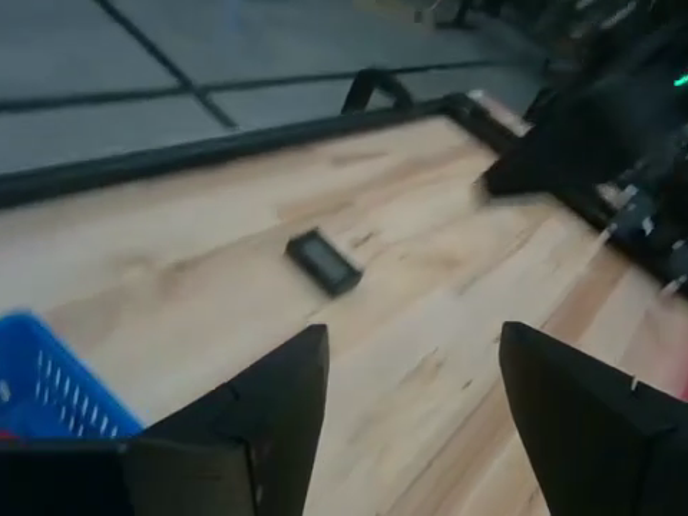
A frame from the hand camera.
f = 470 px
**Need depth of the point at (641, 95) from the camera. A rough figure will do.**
8 inches

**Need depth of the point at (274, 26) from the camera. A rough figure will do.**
128 inches

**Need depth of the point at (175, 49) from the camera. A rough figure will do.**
101 inches

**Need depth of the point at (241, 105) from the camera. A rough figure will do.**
93 inches

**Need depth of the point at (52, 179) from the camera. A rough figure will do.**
15 inches

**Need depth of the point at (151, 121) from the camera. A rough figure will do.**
80 inches

